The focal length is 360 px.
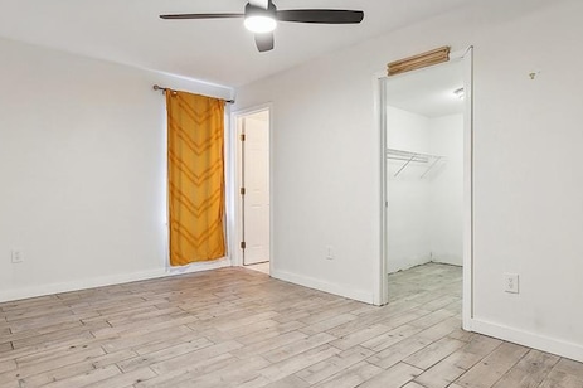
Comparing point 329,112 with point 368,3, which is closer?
point 368,3

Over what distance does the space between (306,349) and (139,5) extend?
2860mm

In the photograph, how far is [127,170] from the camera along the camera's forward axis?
165 inches

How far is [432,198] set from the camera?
585 cm

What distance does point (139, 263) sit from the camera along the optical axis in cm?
427

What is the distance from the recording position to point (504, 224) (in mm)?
2703

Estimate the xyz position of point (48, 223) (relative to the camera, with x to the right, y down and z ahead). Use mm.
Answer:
(-2551, 312, 3595)

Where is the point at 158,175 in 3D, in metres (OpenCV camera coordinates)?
(-1.69, -0.23, 4.43)

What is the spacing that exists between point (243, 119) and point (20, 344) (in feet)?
12.2

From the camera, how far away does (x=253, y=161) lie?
5343 mm

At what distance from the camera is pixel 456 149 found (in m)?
5.64

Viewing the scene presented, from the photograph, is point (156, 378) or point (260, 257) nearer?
point (156, 378)

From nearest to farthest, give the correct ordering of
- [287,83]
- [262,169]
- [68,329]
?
1. [68,329]
2. [287,83]
3. [262,169]

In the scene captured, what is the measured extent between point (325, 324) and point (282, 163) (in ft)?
6.94

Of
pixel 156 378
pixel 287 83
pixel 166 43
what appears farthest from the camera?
pixel 287 83

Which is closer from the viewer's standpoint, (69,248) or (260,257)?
(69,248)

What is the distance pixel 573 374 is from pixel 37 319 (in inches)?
152

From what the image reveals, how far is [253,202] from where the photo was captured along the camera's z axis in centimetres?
535

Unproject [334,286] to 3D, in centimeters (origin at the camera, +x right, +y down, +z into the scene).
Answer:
(44, 98, 382)

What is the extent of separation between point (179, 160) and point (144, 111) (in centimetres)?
73

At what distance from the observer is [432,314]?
127 inches

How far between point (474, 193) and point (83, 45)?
388cm

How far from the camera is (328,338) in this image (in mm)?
2657
